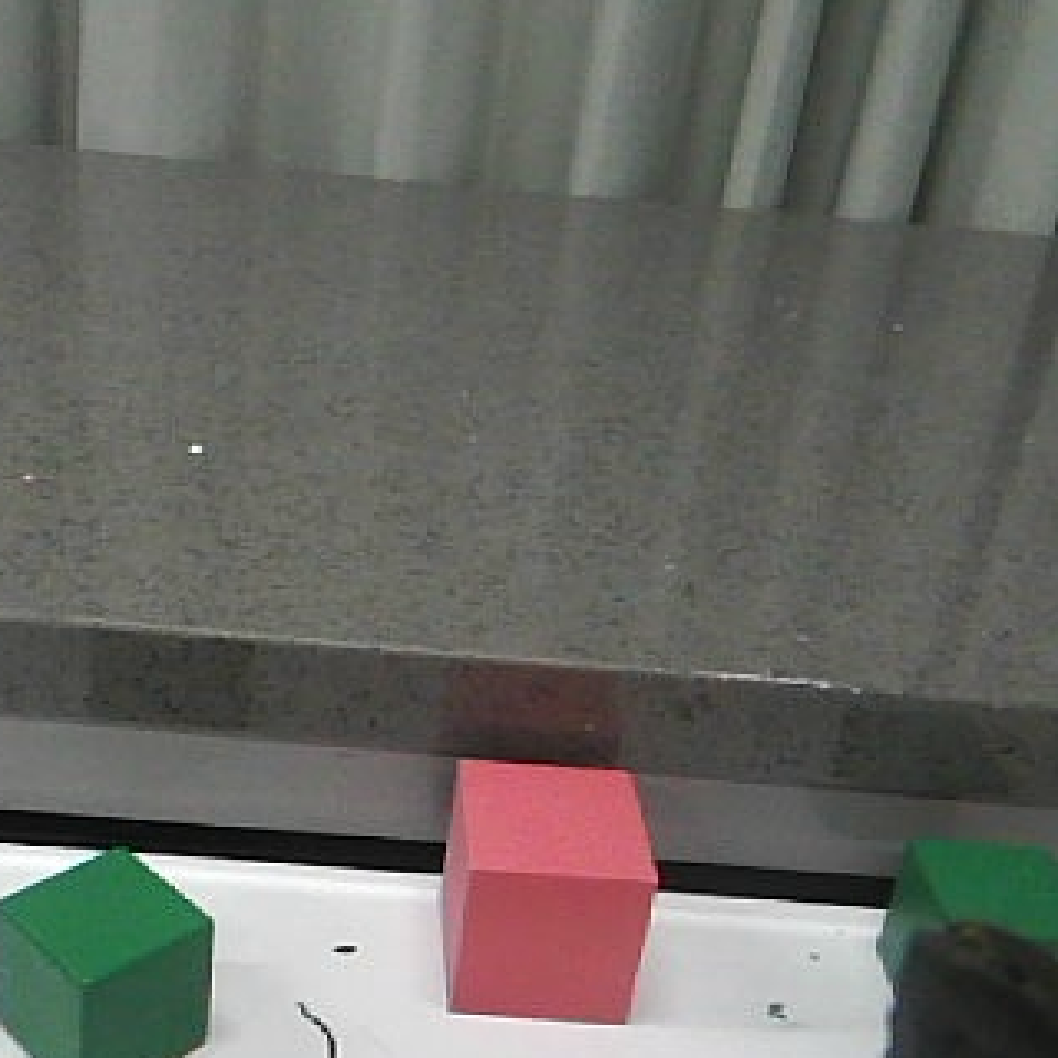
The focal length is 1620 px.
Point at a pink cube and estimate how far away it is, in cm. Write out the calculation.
Pixel: (553, 881)
Opposite edges: (541, 1017), (558, 767)
Size in pixels = sqrt((558 - 541)**2 + (1017 - 767)**2) = 251 px
Physical size ~ 8.2 cm
Distance = focal length * physical size / size in pixels = 1620 * 8.2 / 251 = 52.9 cm
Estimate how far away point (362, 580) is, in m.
0.58
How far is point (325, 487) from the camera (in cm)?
65.1
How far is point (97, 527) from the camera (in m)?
0.60
